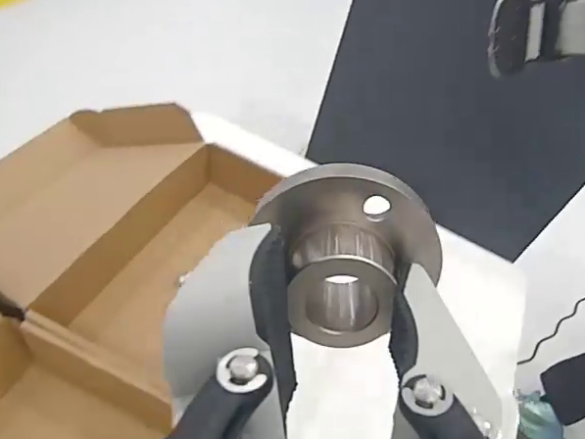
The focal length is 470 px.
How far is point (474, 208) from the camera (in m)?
1.376
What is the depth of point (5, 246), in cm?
51.9
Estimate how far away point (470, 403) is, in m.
0.092
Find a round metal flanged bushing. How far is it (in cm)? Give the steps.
Location: (352, 226)
Endpoints: (288, 274), (432, 220)
Size in the image = √((432 - 288)² + (274 - 220)²) = 154 px
True size ≈ 4.2 cm
Depth = focal length · true size / size in the image = 470 · 4.2 / 154 = 12.8 cm
